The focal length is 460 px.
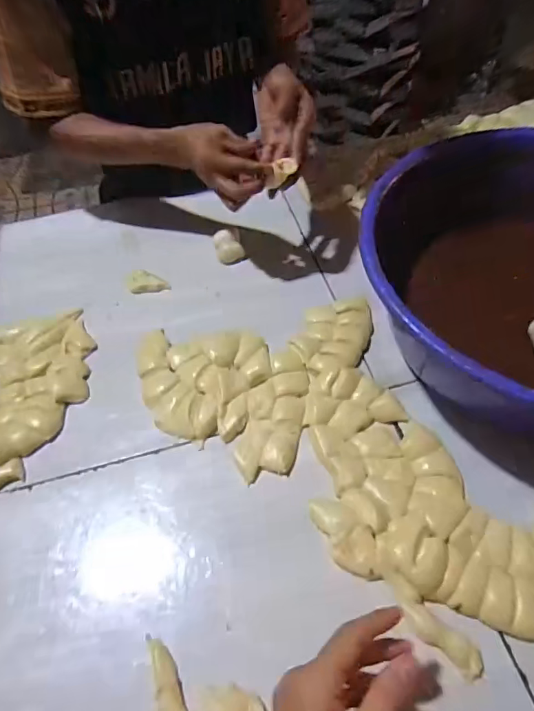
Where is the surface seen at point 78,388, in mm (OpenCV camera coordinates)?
(-237, 41, 578)

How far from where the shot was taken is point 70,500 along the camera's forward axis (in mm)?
491

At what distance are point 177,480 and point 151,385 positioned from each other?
130 millimetres

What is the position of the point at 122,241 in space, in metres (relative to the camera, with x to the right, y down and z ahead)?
(-0.234, -0.184, 0.745)

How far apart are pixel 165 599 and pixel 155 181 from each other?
692mm

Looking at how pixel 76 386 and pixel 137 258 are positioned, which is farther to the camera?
pixel 137 258

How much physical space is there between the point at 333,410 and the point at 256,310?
1.045ft

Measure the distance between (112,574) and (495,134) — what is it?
712mm

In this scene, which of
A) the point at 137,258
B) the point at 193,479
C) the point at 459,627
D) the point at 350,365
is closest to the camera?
the point at 459,627

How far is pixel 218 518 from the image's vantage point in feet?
1.56

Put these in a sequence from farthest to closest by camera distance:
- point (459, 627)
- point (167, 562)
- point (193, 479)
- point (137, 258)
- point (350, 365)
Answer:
point (137, 258) > point (350, 365) > point (193, 479) > point (167, 562) > point (459, 627)

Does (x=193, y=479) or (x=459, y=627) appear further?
(x=193, y=479)

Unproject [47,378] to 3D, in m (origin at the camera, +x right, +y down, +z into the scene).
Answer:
(-0.277, 0.029, 0.580)

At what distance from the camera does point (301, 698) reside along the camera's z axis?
287mm

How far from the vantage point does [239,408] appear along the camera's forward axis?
534mm

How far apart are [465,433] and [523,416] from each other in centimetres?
6.1

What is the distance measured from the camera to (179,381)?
56.6 cm

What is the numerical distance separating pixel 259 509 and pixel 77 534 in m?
0.19

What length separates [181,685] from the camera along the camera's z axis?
39.1cm

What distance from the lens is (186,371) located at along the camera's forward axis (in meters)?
0.57

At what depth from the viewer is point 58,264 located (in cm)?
69.1

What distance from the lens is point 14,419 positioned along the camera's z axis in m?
0.55

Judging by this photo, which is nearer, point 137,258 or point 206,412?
point 206,412
